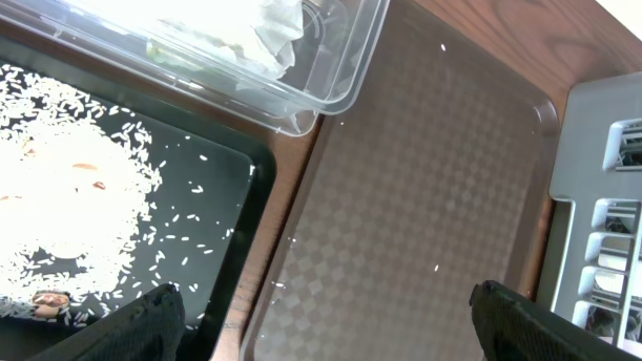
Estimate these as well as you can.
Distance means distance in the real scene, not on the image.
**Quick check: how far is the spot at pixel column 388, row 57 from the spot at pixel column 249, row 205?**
Roughly 20.5 centimetres.

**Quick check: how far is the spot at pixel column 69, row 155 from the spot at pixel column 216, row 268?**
Roughly 13.8 centimetres.

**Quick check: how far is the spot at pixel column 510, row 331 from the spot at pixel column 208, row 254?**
Roughly 24.9 centimetres.

